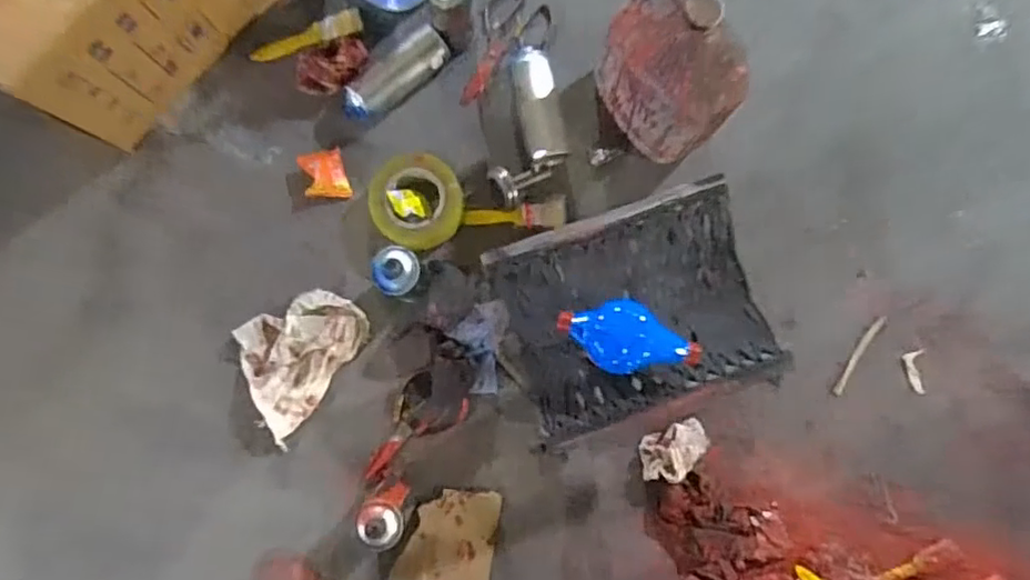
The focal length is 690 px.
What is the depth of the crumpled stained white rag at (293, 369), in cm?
105.4
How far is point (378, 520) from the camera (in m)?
0.945
